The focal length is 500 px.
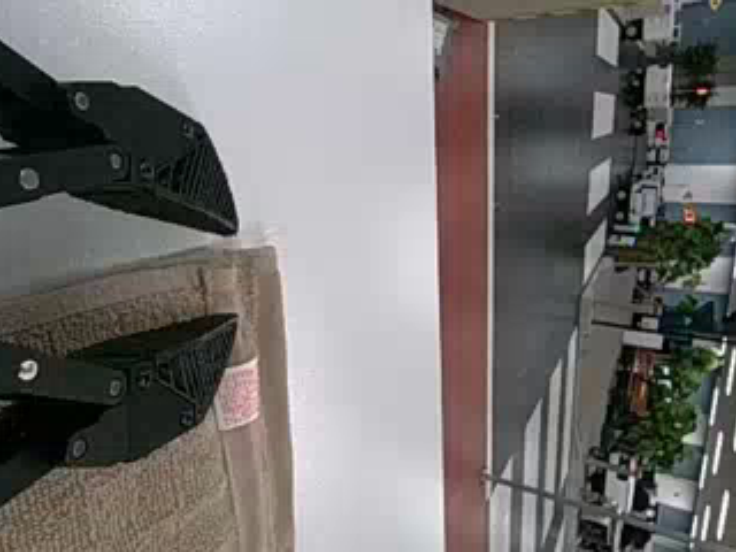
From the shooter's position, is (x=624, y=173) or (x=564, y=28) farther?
(x=624, y=173)

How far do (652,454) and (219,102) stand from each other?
10.803 meters

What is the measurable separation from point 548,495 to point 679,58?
483.25 inches

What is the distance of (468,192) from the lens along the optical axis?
271.8 cm

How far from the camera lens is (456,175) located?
2566 millimetres

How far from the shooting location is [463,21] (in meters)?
2.408

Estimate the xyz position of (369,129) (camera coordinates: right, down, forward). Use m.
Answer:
(0.001, -0.088, 0.301)

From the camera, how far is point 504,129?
310.5 centimetres

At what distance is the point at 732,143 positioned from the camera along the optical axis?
446.55 inches

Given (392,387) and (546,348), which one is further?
(546,348)

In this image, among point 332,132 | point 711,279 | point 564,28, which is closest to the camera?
point 332,132

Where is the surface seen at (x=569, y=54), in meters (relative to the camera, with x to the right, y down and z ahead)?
(1.839, -2.030, 4.384)

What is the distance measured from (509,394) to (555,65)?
273.1 cm

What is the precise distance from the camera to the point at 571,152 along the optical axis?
4.878 metres

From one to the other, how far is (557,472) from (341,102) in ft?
21.758

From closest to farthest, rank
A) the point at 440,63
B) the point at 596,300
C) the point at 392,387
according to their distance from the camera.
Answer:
the point at 392,387, the point at 440,63, the point at 596,300

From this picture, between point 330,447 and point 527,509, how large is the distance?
527.1 cm

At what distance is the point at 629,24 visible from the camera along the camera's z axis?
7245mm

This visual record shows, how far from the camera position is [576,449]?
6.907 m

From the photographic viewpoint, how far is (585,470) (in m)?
7.587

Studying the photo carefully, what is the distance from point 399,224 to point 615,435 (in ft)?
35.066

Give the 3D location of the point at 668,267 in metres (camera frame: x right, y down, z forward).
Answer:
(4.917, -0.133, 7.758)

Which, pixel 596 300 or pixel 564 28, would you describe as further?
pixel 596 300
